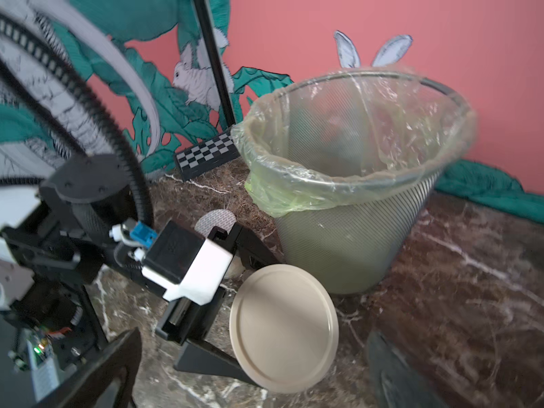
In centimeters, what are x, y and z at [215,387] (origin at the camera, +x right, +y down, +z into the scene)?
(-9.4, 28.0, 36.0)

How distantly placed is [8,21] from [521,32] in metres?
0.603

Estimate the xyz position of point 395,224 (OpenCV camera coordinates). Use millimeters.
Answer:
(152, 24, 300)

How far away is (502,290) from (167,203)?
75.3cm

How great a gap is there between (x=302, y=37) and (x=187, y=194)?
0.506 metres

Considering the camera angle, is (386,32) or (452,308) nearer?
(452,308)

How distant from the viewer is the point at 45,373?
0.383 meters

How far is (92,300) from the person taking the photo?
49.0 cm

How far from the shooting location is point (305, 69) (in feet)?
2.124

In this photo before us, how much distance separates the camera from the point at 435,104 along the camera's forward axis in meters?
0.310

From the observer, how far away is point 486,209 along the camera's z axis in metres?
0.509

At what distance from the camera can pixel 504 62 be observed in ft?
1.383

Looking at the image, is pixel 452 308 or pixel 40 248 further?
pixel 452 308

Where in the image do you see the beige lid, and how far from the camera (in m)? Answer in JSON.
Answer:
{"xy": [283, 328], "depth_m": 0.166}

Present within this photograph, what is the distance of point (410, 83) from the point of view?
0.334 m

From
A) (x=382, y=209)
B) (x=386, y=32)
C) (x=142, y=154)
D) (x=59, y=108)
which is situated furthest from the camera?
(x=142, y=154)

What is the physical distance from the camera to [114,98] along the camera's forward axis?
2.073 ft

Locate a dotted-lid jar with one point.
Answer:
(215, 219)

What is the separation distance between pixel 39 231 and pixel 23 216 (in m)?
0.026
